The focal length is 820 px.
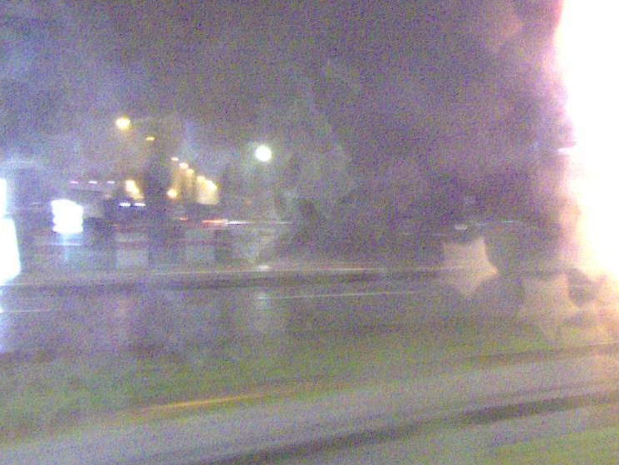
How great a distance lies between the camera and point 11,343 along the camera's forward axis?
26.4 ft

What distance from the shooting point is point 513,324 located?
874 cm

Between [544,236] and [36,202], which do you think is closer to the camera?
[36,202]

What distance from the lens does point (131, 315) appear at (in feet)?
31.8

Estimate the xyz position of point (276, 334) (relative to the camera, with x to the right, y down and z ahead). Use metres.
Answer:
(-0.32, 0.96, 8.07)

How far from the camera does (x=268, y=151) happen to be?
3094 centimetres

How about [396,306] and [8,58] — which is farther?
[8,58]

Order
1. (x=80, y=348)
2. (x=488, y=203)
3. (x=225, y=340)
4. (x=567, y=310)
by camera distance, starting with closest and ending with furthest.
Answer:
1. (x=80, y=348)
2. (x=225, y=340)
3. (x=567, y=310)
4. (x=488, y=203)

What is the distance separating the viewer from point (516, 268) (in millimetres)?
19041

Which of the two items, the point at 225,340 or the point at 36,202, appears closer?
the point at 225,340

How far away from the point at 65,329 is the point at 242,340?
88.7 inches

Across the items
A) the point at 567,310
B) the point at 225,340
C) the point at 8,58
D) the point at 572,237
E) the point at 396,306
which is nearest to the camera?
the point at 225,340

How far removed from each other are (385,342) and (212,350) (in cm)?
168

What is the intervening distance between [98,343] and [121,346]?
0.20m

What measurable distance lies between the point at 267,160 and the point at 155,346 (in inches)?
940

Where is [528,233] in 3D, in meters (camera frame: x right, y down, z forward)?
(11.99, 0.03, 44.49)

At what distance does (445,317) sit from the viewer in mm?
8981

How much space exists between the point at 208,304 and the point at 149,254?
1177cm

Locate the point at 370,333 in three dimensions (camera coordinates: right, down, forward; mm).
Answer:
(627, 980, 8264)

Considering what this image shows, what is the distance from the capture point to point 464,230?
54.4m

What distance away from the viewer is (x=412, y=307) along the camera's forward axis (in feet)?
35.9

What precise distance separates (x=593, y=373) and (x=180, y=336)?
3.64m

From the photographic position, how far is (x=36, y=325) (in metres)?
9.09
